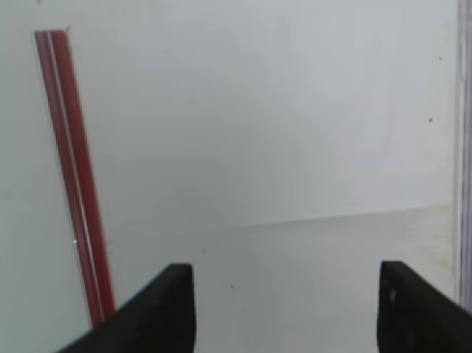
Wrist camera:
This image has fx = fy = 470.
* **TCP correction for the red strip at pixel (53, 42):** 8.5 cm left, 5.6 cm up
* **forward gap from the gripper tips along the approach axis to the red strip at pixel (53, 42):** 8.1 cm
